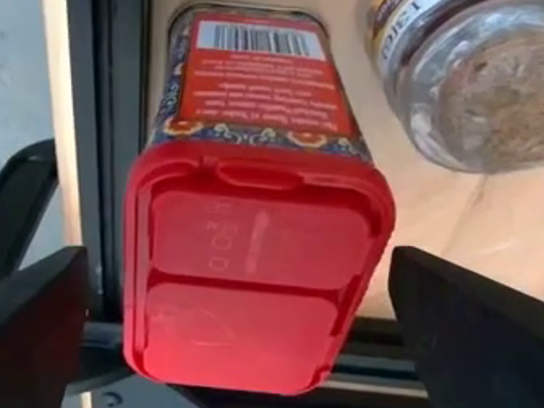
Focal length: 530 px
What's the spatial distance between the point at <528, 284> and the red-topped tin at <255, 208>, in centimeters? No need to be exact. 17 cm
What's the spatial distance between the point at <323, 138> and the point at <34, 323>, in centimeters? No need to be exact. 5 cm
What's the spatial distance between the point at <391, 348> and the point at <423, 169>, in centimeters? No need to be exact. 8 cm
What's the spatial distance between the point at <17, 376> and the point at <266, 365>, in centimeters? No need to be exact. 6 cm
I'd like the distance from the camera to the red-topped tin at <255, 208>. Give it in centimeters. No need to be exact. 8 cm
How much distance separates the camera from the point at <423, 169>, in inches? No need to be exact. 7 in
